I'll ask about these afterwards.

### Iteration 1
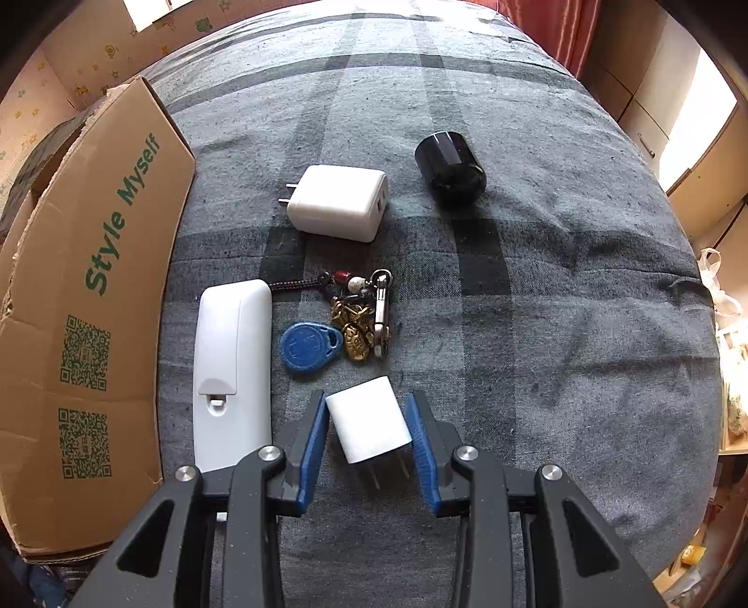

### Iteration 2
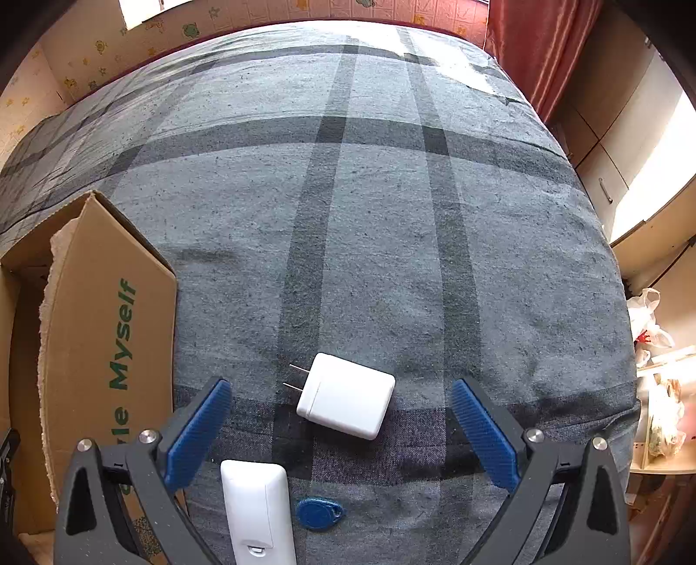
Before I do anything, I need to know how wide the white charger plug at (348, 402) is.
4.9 cm.
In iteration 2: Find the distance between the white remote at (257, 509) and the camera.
12.6 cm.
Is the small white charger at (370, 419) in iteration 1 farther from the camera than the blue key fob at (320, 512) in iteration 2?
No.
